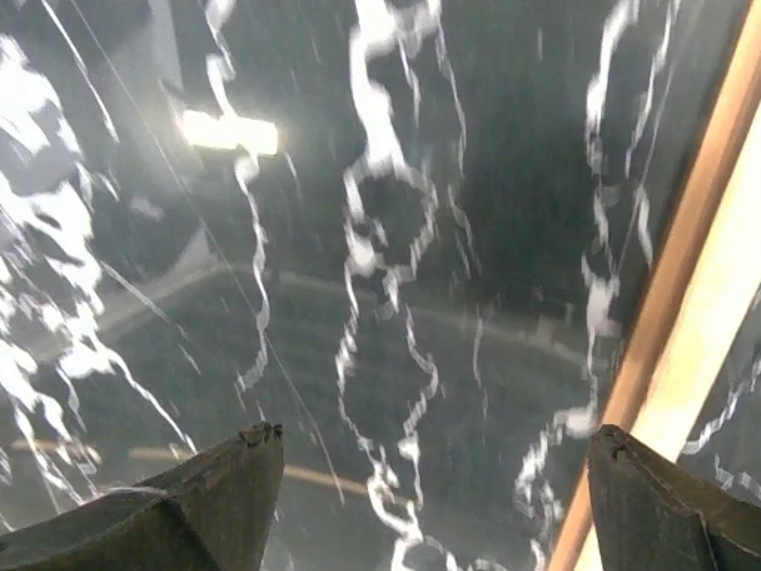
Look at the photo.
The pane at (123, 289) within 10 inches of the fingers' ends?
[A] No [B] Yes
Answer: [B] Yes
